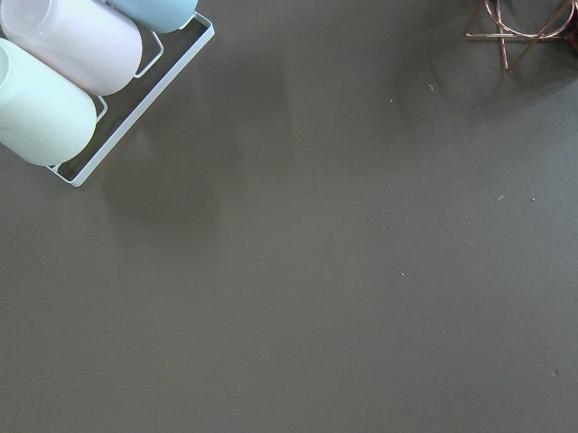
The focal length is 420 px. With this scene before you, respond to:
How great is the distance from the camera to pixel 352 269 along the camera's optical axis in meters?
0.404

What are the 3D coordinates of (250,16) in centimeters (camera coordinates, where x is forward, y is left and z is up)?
(47.4, 4.4, 22.8)

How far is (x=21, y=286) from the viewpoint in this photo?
0.405 m

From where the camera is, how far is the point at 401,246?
1.342ft

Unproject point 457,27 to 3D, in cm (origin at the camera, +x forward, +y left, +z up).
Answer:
(46.6, -18.7, 21.3)

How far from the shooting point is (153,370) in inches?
15.15

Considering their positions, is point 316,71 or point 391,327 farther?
point 316,71

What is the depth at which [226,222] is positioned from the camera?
0.417 m

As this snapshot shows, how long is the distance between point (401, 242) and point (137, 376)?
0.910ft

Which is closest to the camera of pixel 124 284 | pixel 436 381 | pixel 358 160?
pixel 436 381

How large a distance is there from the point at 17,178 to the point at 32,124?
15.4 centimetres

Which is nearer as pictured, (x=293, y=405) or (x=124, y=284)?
(x=293, y=405)

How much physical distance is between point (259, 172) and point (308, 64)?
13.5cm

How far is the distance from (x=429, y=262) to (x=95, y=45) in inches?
13.62

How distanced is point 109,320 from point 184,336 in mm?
73

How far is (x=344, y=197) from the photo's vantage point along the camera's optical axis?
1.384ft

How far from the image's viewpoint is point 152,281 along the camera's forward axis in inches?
15.91

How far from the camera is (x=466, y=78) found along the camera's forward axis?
451 millimetres

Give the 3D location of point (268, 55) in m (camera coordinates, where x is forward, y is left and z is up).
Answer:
(0.461, 0.023, 0.180)

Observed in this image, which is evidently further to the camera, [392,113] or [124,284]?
[392,113]

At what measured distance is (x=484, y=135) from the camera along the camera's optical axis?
0.435 meters

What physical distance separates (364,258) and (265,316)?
110 millimetres

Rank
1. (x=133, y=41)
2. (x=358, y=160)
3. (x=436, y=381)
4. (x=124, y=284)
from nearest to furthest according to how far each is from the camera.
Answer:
(x=133, y=41), (x=436, y=381), (x=124, y=284), (x=358, y=160)
